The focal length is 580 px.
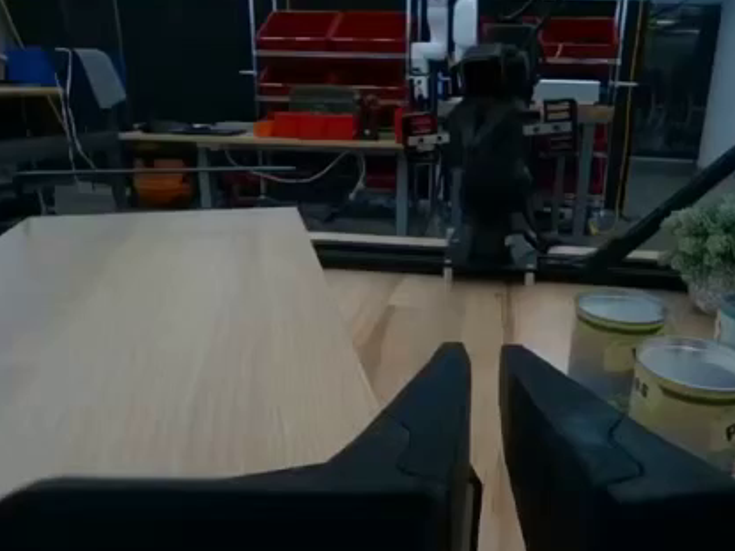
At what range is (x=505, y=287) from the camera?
0.730 meters

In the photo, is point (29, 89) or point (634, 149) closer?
point (29, 89)

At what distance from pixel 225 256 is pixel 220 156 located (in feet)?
11.896

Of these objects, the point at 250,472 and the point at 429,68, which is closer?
the point at 250,472

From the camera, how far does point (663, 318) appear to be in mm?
381

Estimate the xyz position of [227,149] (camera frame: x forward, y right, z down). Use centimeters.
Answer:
(367.8, -84.8, -77.7)

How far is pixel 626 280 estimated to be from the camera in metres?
0.732

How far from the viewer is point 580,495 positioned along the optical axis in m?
0.064

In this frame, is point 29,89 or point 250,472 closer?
point 250,472

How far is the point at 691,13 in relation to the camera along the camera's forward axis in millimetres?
4612

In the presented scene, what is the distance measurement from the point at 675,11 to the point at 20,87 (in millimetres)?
4939

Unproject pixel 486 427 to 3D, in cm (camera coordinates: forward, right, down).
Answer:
(42.8, 9.1, 11.6)

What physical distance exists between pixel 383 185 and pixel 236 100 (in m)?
1.494

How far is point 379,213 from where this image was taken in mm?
4251

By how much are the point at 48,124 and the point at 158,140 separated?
0.853 meters

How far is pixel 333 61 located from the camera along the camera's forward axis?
4463 mm

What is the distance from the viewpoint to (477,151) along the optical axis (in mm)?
577

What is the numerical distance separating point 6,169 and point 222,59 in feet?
5.362

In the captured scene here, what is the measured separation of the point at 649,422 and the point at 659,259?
1.602 feet

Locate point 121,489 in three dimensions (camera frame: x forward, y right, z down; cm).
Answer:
(3.6, -1.5, 1.3)

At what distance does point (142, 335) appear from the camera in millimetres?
240

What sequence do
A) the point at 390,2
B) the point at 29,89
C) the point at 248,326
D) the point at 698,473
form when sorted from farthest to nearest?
1. the point at 390,2
2. the point at 29,89
3. the point at 248,326
4. the point at 698,473

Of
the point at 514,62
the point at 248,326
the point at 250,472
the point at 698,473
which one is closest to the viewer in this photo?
the point at 698,473
